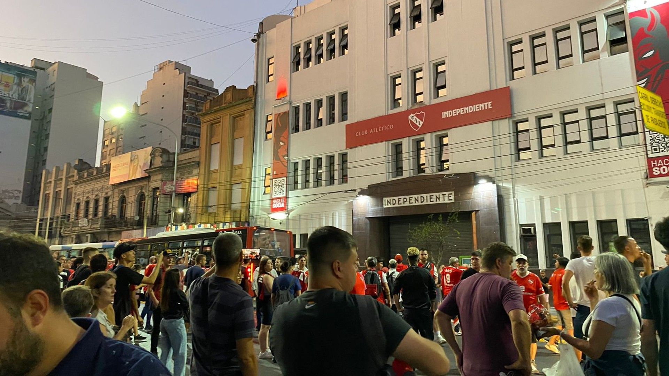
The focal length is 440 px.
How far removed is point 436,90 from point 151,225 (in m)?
28.2

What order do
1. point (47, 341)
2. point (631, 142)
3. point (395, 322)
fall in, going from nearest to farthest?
point (47, 341) < point (395, 322) < point (631, 142)

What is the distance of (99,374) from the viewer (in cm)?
131

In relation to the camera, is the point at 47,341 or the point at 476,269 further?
the point at 476,269

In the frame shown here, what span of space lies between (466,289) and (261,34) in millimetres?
33897

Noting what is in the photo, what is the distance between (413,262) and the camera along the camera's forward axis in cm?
801

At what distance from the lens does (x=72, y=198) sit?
52.0 m

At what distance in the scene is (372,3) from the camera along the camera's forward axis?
27.3 meters

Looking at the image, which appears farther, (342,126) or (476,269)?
(342,126)

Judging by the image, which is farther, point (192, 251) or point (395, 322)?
point (192, 251)

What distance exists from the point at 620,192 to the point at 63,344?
68.8 ft

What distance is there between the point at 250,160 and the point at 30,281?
31.6 metres

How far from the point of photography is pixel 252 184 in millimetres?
31766

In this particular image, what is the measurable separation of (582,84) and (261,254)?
16.3 m

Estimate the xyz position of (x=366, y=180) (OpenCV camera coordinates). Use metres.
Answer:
(1.86, -0.42, 25.75)

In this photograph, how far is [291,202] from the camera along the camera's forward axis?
29.6 metres

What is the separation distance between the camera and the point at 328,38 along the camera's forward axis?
29875 millimetres

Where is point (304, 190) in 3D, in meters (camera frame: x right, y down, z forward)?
(-1.99, 0.20, 29.09)

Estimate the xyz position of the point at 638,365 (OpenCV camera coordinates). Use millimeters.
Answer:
(2339, 1370, 3361)

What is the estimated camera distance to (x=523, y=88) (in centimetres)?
2112

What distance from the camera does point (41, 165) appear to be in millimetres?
75062

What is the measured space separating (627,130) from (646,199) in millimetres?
3083

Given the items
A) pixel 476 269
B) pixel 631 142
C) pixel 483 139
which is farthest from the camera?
pixel 483 139
